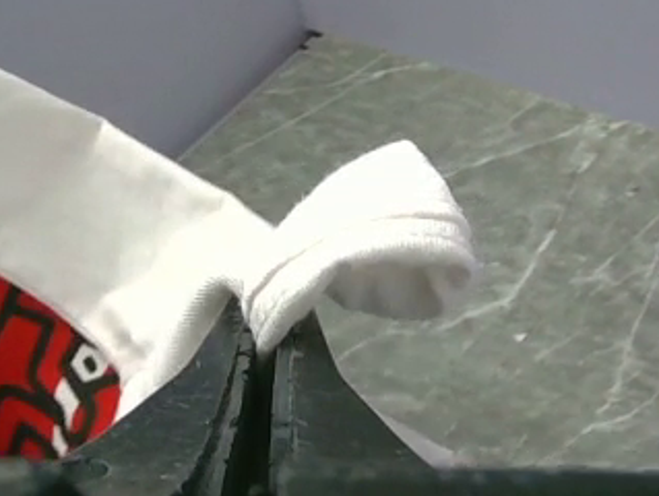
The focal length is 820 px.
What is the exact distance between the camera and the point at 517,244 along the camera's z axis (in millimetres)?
799

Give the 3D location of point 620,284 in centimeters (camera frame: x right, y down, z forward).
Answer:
(26.1, 3.2, 73.8)

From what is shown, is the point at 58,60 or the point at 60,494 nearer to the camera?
the point at 60,494

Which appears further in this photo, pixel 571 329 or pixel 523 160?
pixel 523 160

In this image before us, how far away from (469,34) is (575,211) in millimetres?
268

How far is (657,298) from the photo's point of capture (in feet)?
2.362

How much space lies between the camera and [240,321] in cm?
12.9

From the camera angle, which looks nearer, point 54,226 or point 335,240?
point 335,240

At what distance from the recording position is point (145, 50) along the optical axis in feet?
3.257

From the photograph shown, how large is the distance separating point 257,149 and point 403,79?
0.204m

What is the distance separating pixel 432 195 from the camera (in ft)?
0.451

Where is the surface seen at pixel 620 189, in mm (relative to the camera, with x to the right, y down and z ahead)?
(287, -59, 809)

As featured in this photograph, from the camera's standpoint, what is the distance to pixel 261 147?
100.3 centimetres

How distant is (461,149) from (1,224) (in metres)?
0.714

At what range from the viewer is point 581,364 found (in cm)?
69.8

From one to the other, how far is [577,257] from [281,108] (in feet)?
1.451

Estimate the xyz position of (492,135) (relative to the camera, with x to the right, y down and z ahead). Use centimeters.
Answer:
(18.1, -12.6, 90.6)

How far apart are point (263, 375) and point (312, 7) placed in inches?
42.37

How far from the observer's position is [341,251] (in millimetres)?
131

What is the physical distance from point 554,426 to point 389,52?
1.868ft

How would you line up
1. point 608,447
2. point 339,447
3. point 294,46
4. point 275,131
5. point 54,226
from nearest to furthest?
point 339,447
point 54,226
point 608,447
point 275,131
point 294,46

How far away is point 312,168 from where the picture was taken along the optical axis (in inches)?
37.53

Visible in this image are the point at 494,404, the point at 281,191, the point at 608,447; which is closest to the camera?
the point at 608,447
